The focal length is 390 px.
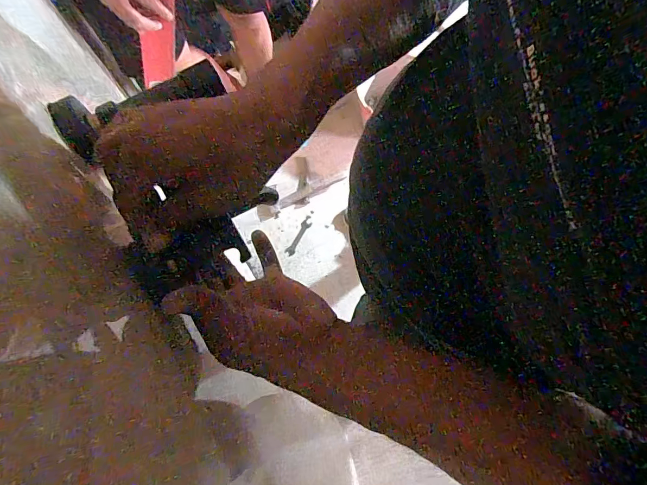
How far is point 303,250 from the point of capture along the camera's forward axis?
4.621 feet

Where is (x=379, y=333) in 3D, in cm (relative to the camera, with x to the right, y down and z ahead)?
(5.1, 8.2, 35.4)

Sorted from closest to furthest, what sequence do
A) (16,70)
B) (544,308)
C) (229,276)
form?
(544,308) → (229,276) → (16,70)

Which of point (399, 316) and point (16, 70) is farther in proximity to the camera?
point (16, 70)

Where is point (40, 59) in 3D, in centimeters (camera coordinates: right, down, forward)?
(-47.4, -30.6, 66.0)

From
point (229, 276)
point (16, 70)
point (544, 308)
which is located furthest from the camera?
point (16, 70)

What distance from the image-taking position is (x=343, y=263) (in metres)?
1.392

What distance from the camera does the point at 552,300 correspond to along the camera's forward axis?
32.0cm

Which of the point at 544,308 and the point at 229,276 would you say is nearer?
the point at 544,308

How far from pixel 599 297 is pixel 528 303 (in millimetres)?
50

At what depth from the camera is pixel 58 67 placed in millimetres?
682

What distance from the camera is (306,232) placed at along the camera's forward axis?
4.689ft

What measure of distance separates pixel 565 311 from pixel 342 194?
116.0cm

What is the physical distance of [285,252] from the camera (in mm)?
1400

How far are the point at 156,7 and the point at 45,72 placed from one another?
0.224m

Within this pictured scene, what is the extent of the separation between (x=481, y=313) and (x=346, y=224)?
1102 mm

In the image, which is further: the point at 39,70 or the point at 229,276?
the point at 39,70

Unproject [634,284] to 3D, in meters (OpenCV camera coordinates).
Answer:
(0.233, 0.031, 0.295)

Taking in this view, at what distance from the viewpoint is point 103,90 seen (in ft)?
2.496

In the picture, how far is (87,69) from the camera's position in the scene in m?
0.712

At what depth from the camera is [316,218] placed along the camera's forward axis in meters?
1.438

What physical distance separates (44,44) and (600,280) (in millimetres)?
832

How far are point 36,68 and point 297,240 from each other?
89.7cm
